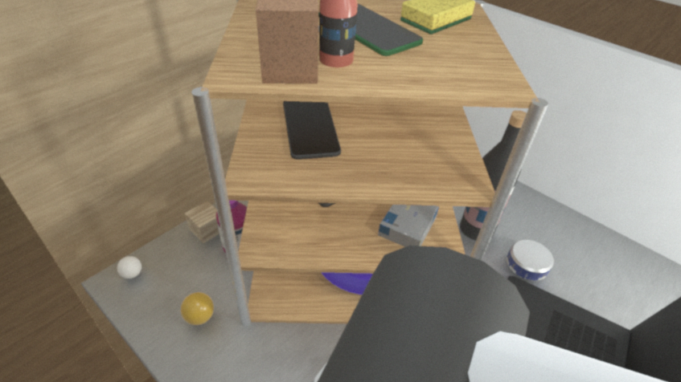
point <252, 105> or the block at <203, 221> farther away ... block at <203, 221>
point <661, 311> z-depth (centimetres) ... 75.4
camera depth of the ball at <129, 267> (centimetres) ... 83.5
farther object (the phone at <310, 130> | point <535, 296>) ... point <535, 296>
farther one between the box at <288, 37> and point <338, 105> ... point <338, 105>
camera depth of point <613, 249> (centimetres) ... 97.1
